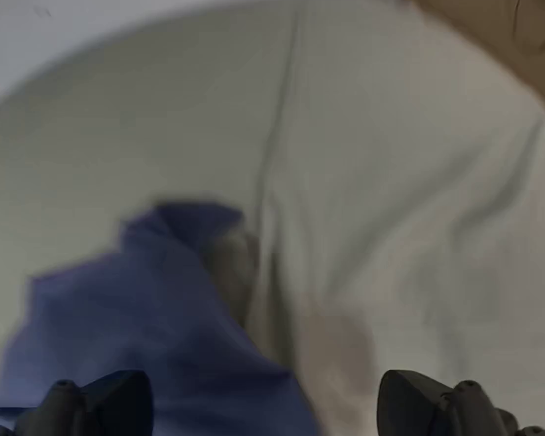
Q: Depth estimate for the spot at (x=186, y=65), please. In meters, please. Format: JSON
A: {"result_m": 0.293}
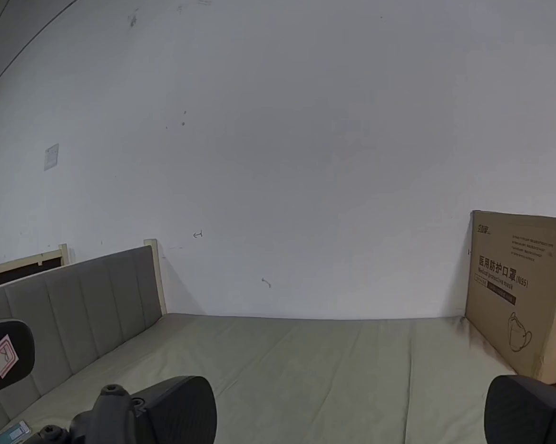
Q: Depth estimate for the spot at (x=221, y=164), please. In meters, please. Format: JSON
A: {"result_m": 1.235}
